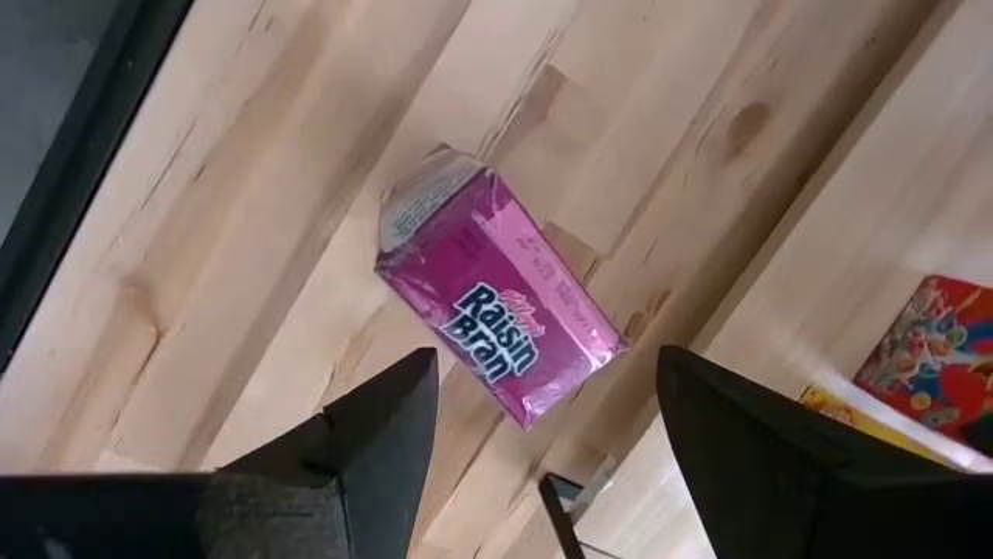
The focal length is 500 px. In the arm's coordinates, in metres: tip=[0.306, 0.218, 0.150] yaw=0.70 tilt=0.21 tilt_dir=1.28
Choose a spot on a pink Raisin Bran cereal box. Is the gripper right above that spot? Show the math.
Pink Raisin Bran cereal box: at (497, 317)
Going straight down, the gripper lands at: (522, 318)
Offset right in the image ≈ -0.007 m
Offset up in the image ≈ 0.001 m
Image right, in the arm's axes = (cos(yaw), sin(yaw)) = (cos(0.70), sin(0.70)) = (0.765, 0.644)
Image up, in the arm's axes = (-sin(yaw), cos(yaw)) = (-0.644, 0.765)
Move = offset right × image right + offset up × image up = -0.007 × (0.765, 0.644) + 0.001 × (-0.644, 0.765) = (-0.006, -0.004) m
Goal = tip + move = (0.306, 0.218) + (-0.006, -0.004) = (0.300, 0.214) m
Distance to move = √((-0.006)² + (-0.004)²) = 0.007 m
Lined up (within 0.02 m)? 0.007 < 0.02, so yes
